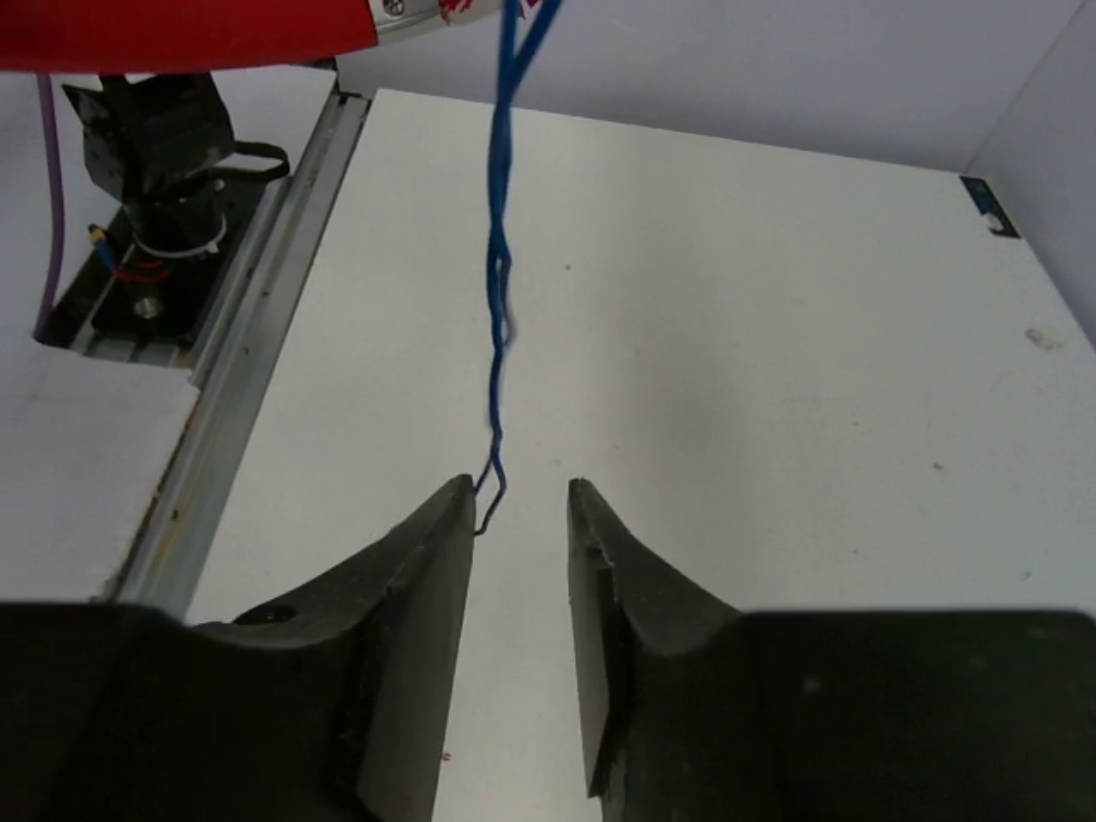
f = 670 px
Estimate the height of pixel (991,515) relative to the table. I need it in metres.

0.00

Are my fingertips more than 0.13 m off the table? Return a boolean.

True.

